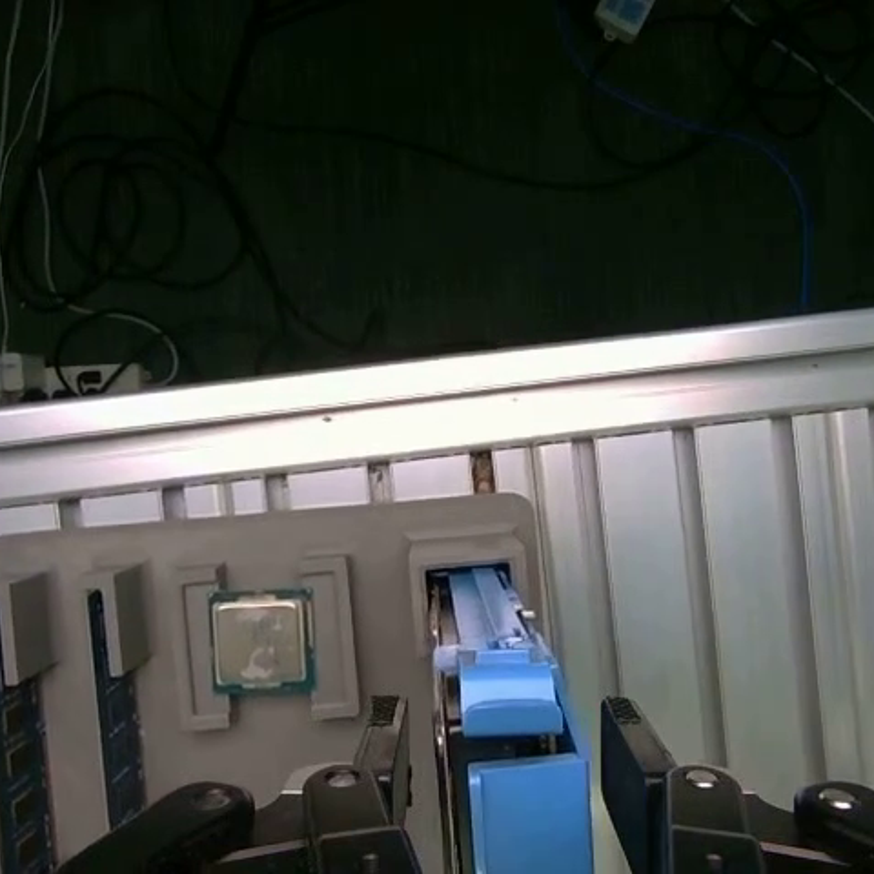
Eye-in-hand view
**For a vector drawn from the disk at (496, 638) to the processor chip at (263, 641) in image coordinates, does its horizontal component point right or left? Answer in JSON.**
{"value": "left"}

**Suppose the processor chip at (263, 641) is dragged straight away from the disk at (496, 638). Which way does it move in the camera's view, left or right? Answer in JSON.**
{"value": "left"}

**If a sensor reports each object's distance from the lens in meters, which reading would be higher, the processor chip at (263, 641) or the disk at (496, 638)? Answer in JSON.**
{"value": "the processor chip"}

